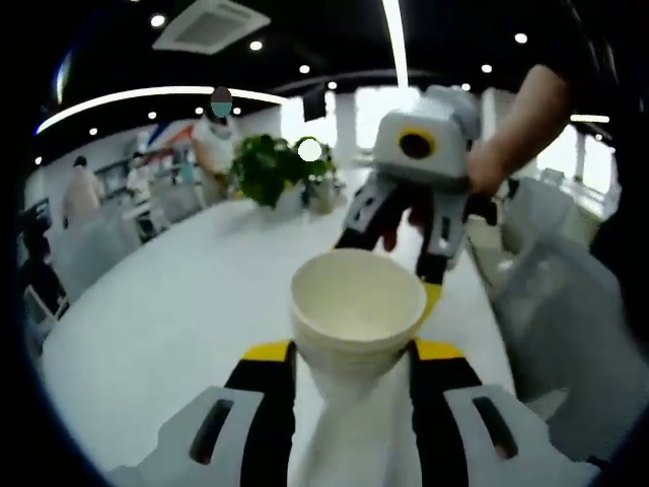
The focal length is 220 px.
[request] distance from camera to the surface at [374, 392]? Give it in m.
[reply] 0.205 meters.
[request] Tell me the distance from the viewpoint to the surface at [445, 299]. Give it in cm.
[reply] 33.2 centimeters.
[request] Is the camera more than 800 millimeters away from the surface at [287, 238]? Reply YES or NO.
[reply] NO.
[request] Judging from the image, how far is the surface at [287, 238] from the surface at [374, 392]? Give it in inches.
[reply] 18.5 inches.
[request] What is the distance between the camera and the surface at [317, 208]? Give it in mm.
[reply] 746 millimeters.
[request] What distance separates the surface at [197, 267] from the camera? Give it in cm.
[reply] 46.5 centimeters.
